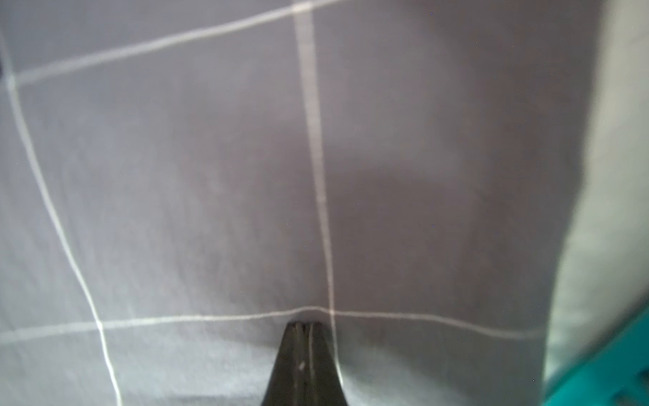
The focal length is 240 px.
Point [225, 118] appears at a camera distance of 7.0 centimeters.
Point [39, 370] sits 9.2 centimeters from the camera.
In this image, the depth of point [387, 344] is roughly 9.7 centimeters.
The real-world distance between point [225, 118] and point [232, 30] is approximately 2.2 centimeters.
Relative to the camera, point [232, 30] sits at a depth of 6.3 centimeters.
As the crow flies, point [294, 138] to point [31, 179] is 8.6 centimeters.
The real-world distance between point [290, 111] and point [387, 344] is approximately 8.9 centimeters.
